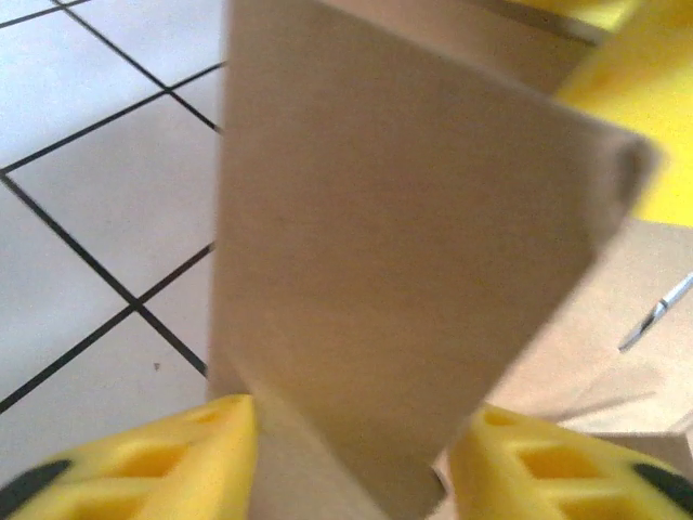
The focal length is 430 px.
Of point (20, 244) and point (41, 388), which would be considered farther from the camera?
point (20, 244)

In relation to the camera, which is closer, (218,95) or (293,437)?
(293,437)

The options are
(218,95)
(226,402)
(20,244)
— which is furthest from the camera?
(218,95)

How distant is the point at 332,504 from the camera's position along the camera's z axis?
100 millimetres

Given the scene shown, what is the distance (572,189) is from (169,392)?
168 mm

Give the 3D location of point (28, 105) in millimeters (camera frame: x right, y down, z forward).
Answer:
(-172, -85, 231)

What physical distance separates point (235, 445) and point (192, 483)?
0.019 m

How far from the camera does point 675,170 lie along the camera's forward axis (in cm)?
6.2

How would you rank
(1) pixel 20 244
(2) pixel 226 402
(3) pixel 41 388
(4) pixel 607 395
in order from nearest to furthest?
(2) pixel 226 402, (3) pixel 41 388, (1) pixel 20 244, (4) pixel 607 395

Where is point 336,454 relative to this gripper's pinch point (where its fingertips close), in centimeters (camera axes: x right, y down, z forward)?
(-0.3, 1.0, 0.4)

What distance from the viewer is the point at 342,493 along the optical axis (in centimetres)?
9.7

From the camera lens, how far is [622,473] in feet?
0.201

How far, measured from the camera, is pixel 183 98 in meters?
0.256

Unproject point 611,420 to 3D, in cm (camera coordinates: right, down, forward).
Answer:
(12.9, 7.7, 20.5)

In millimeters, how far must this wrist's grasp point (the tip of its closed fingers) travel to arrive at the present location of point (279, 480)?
26

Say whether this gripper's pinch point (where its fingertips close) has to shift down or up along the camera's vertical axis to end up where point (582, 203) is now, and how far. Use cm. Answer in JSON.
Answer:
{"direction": "up", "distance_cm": 4.1}

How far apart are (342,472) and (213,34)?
0.298 m

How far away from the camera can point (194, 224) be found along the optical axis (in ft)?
0.702

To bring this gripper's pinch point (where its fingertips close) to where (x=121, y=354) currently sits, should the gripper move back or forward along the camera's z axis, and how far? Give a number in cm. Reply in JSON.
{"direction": "forward", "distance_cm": 8.2}

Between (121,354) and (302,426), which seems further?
(121,354)

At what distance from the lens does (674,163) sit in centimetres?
6.1

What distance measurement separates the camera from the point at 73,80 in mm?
246

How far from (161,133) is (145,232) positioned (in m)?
0.066

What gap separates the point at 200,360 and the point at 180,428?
0.361 feet

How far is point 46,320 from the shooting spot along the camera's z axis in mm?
177

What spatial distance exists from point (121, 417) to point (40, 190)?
121mm

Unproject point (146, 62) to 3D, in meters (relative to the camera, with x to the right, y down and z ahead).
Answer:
(-0.124, -0.125, 0.265)
